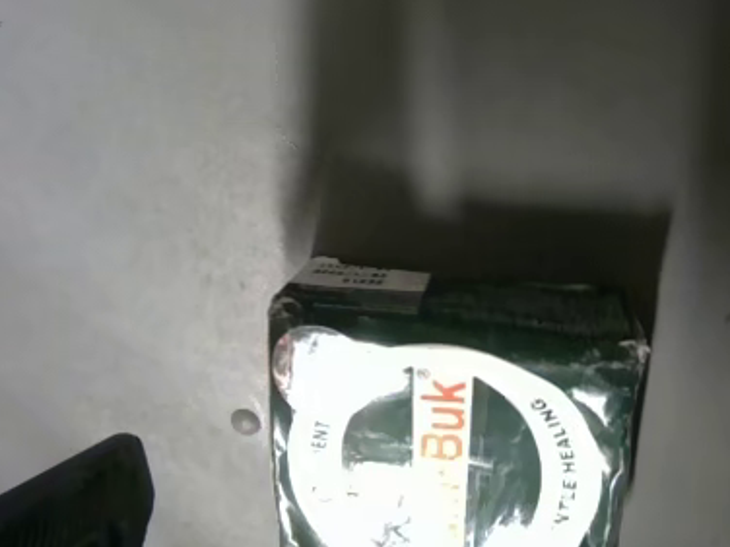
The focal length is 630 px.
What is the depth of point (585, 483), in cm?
10.6
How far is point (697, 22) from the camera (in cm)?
10.3
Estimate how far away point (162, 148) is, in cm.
12.1
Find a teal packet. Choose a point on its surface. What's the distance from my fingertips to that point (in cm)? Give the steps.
Where the fingertips would meet: pixel (441, 472), depth ~ 9.5 cm
Teal packet: pixel (457, 386), depth ~ 10.3 cm
Ahead = object depth - fingertip depth = 10.3 - 9.5 = 0.8 cm
Right of the fingertips ~ 0.3 cm
Down from the fingertips ~ -1.1 cm
Total distance = sqrt(ahead**2 + right**2 + down**2) = sqrt(0.8**2 + 0.3**2 + (-1.1)**2) = 1.4 cm
